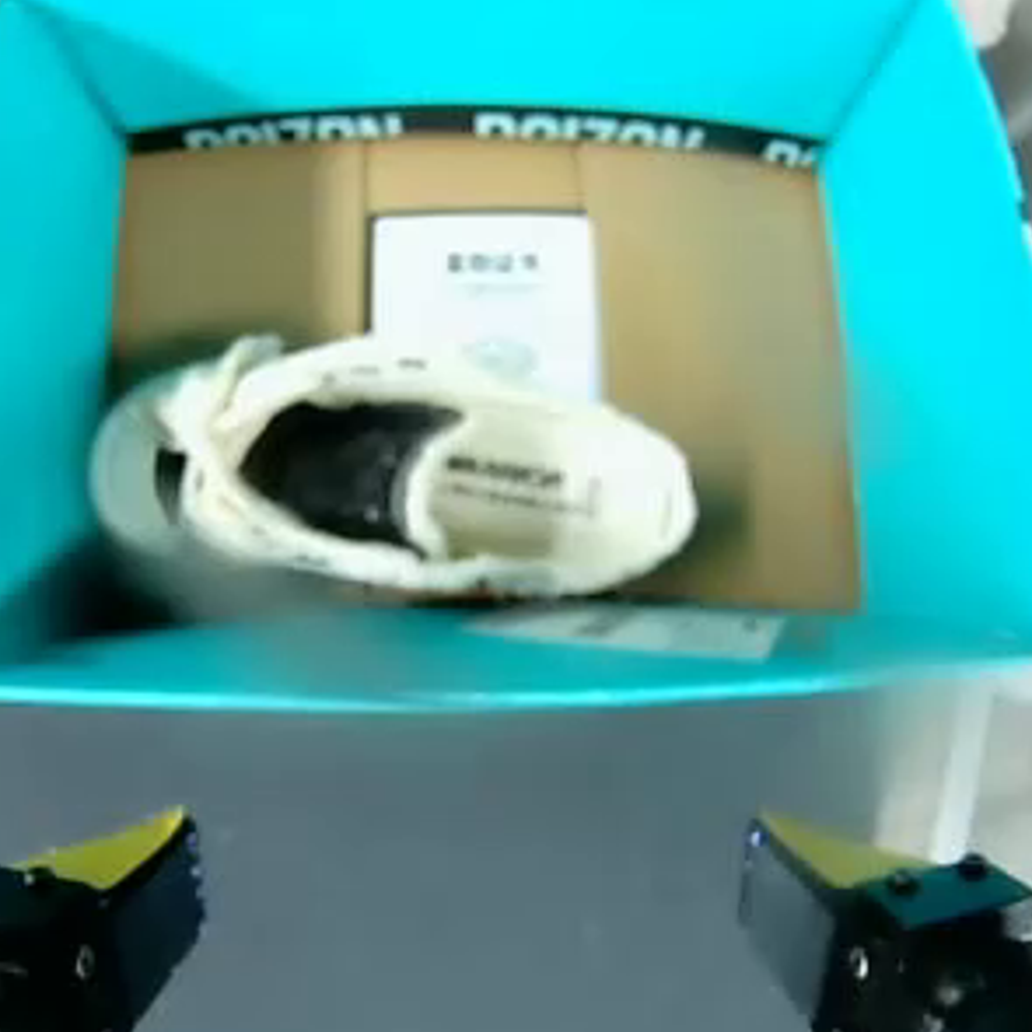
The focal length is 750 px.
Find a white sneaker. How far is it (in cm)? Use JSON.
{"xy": [362, 460], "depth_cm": 27.2}
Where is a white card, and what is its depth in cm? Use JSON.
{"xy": [495, 285], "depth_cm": 34.6}
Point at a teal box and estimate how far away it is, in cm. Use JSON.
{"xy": [162, 36], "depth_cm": 24.7}
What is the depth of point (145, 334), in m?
0.341
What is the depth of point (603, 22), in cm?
25.5
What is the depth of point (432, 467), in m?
0.259
